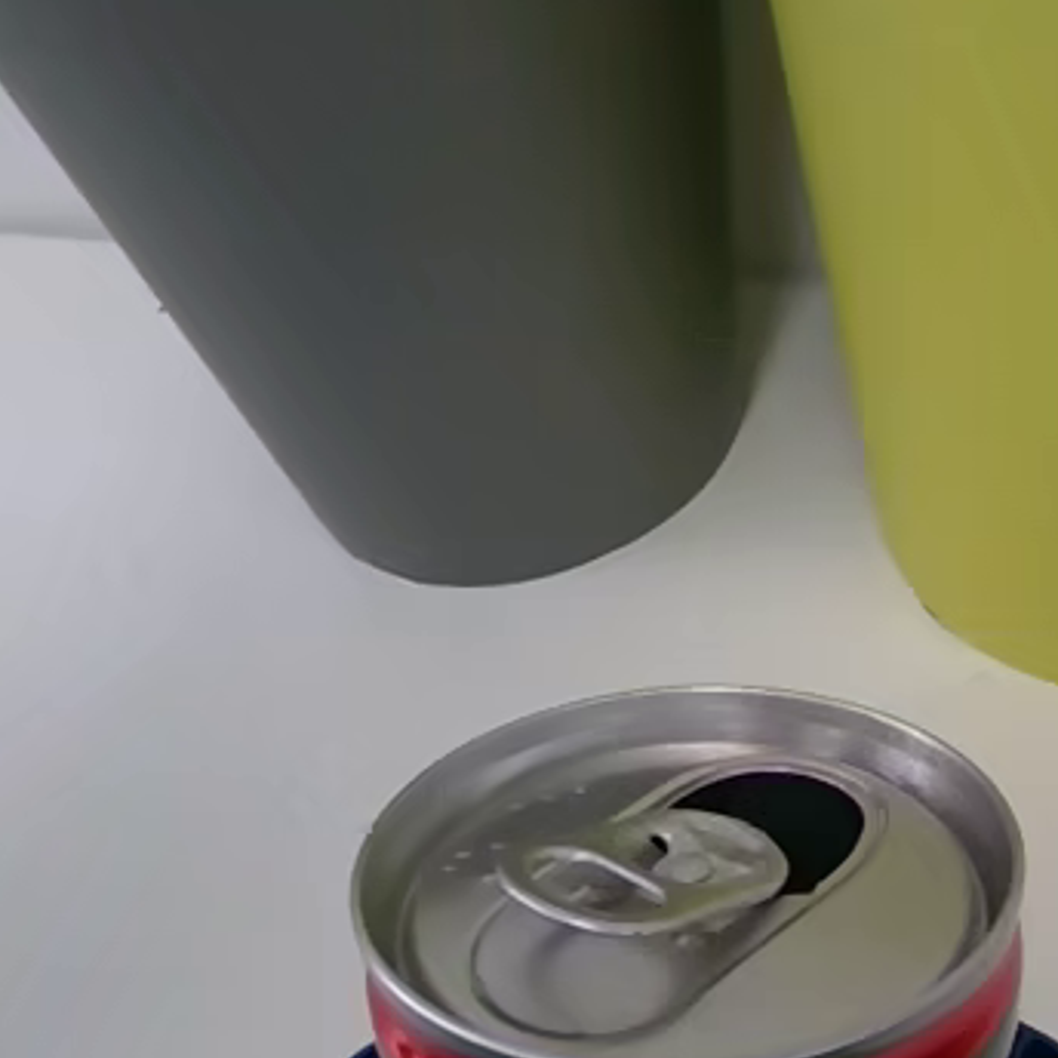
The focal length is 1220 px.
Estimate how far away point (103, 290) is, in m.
0.537
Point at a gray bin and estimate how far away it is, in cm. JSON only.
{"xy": [416, 78], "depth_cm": 24.2}
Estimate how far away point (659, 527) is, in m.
0.380
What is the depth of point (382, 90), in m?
0.243
